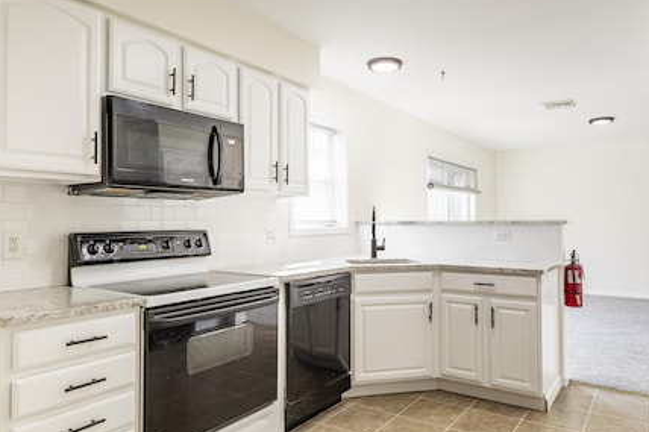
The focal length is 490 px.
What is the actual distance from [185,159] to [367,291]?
146 centimetres

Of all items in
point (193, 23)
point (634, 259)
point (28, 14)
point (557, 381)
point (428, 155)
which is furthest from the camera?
point (634, 259)

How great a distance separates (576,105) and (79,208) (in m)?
4.70

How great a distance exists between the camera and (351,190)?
4401 millimetres

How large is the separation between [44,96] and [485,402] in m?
2.95

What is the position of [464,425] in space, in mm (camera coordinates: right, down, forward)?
(819, 1215, 2789)

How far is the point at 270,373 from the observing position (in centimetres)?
260

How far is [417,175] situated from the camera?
550cm

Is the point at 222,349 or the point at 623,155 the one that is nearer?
the point at 222,349

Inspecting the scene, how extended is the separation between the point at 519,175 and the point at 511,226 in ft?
16.4

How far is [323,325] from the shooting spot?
299 centimetres

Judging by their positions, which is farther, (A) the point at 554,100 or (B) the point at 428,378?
(A) the point at 554,100

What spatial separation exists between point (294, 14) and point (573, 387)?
10.2 ft

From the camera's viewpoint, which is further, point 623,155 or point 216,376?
point 623,155

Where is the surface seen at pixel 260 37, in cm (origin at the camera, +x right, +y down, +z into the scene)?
(-38, -108, 300)

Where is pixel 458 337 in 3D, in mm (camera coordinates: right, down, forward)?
(899, 808, 3206)

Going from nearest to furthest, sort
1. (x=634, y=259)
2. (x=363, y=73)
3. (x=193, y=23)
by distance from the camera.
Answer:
(x=193, y=23) < (x=363, y=73) < (x=634, y=259)

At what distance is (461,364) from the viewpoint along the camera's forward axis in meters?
3.19

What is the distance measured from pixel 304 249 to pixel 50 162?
6.81 feet

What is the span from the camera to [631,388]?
324cm

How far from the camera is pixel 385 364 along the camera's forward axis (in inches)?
128

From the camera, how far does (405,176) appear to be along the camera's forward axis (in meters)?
5.27

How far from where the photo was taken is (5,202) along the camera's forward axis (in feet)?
7.29
